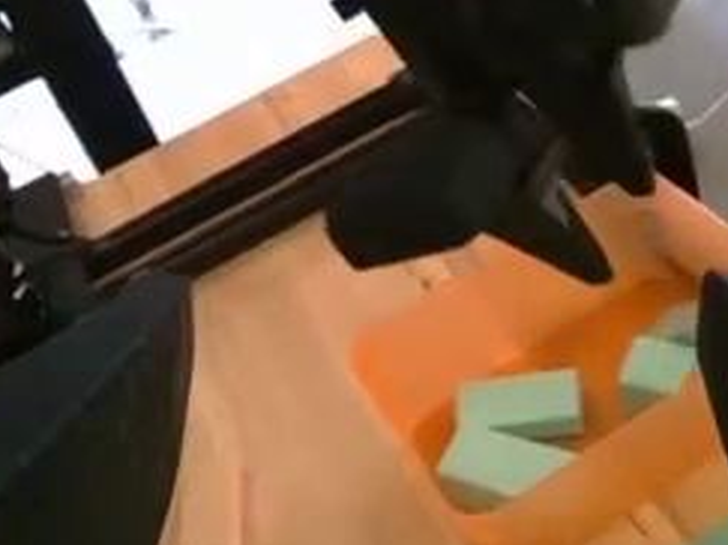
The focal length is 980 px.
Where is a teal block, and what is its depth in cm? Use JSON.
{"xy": [528, 402], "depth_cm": 48.2}
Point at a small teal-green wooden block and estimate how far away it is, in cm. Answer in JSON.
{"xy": [660, 363], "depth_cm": 46.0}
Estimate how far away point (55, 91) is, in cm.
98.2
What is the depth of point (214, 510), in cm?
50.9
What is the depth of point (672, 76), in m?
2.156
